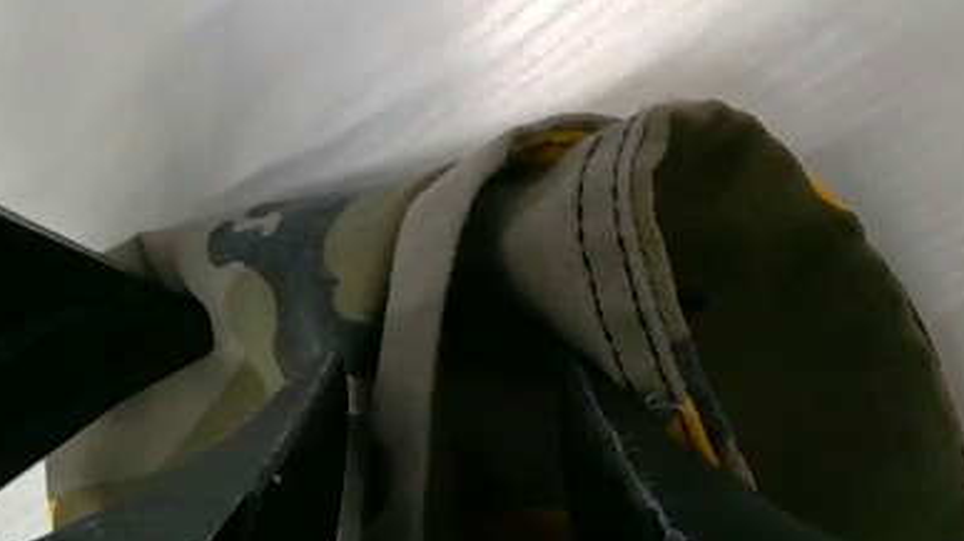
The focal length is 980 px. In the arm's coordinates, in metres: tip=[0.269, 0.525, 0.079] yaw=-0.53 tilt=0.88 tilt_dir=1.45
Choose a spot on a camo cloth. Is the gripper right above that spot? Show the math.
Camo cloth: at (681, 203)
Where the gripper would land: (448, 368)
Error right in the picture ≈ 0.028 m
Error up in the picture ≈ 0.026 m
Picture right, in the arm's axes = (cos(yaw), sin(yaw)) = (cos(-0.53), sin(-0.53)) = (0.863, -0.506)
Picture up, in the arm's axes = (-sin(yaw), cos(yaw)) = (0.506, 0.863)
Move = error right · picture right + error up · picture up = 0.028 · (0.863, -0.506) + 0.026 · (0.506, 0.863) = (0.037, 0.008) m
Goal = tip + move = (0.269, 0.525) + (0.037, 0.008) = (0.306, 0.533) m
Distance to move = √(0.037² + 0.008²) = 0.038 m
Lined up (within 0.02 m)? 0.038 ≥ 0.02, so no
